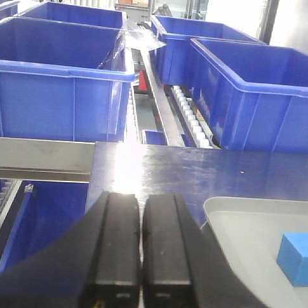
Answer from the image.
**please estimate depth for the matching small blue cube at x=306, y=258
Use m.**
About 0.308m.

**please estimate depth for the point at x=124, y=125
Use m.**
About 0.643m.

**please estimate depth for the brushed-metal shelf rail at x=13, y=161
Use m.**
About 0.637m.

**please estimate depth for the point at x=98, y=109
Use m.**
About 0.600m.

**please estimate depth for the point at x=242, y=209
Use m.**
About 0.435m.

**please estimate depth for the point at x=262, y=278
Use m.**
About 0.326m.

